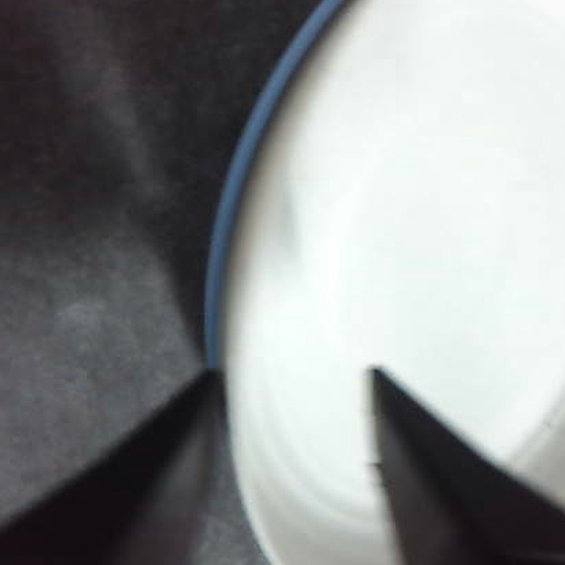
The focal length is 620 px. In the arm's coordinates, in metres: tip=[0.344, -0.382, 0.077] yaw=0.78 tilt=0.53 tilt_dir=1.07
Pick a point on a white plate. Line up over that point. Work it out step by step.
White plate: pixel (477, 222)
Spot straight below the gripper: (242, 340)
Gap right in the image ≈ 0.078 m
Gap up in the image ≈ 0.020 m
Image right, in the arm's axes = (cos(yaw), sin(yaw)) = (cos(0.78), sin(0.78)) = (0.711, 0.703)
Image up, in the arm's axes = (-sin(yaw), cos(yaw)) = (-0.703, 0.711)
Move = gap right · image right + gap up · image up = 0.078 · (0.711, 0.703) + 0.020 · (-0.703, 0.711) = (0.041, 0.069) m
Target = tip + move = (0.344, -0.382) + (0.041, 0.069) = (0.385, -0.313) m
Distance to move = √(0.041² + 0.069²) = 0.080 m
Lined up already (within 0.02 m)? 0.080 ≥ 0.02, so no
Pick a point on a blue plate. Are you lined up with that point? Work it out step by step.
Blue plate: pixel (244, 166)
Spot straight below the gripper: (242, 340)
Gap right in the image ≈ 0.005 m
Gap up in the image ≈ 0.040 m
Image right, in the arm's axes = (cos(yaw), sin(yaw)) = (cos(0.78), sin(0.78)) = (0.711, 0.703)
Image up, in the arm's axes = (-sin(yaw), cos(yaw)) = (-0.703, 0.711)
Move = gap right · image right + gap up · image up = 0.005 · (0.711, 0.703) + 0.040 · (-0.703, 0.711) = (-0.025, 0.032) m
Target = tip + move = (0.344, -0.382) + (-0.025, 0.032) = (0.319, -0.350) m
Distance to move = √((-0.025)² + 0.032²) = 0.041 m
Lined up (within 0.02 m)? 0.041 ≥ 0.02, so no
